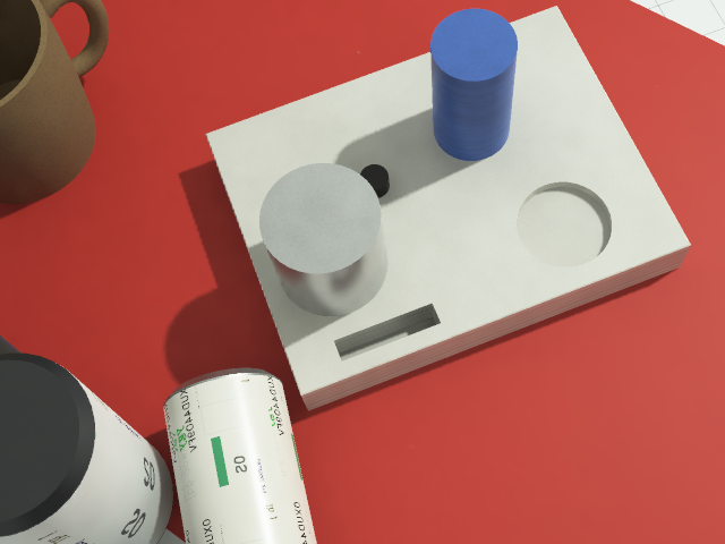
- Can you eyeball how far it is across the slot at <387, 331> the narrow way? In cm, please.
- approximately 1 centimeter
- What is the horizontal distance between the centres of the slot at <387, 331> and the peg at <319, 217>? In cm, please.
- approximately 4 centimeters
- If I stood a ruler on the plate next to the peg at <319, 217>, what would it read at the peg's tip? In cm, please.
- approximately 5 centimeters
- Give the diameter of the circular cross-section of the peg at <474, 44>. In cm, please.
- approximately 4 centimeters
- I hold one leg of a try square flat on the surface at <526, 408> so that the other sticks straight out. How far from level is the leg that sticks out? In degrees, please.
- approximately 90°
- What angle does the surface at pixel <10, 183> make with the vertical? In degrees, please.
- approximately 5°
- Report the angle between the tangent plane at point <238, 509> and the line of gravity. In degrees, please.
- approximately 87°
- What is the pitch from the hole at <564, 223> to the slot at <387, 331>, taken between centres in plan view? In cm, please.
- approximately 10 centimeters
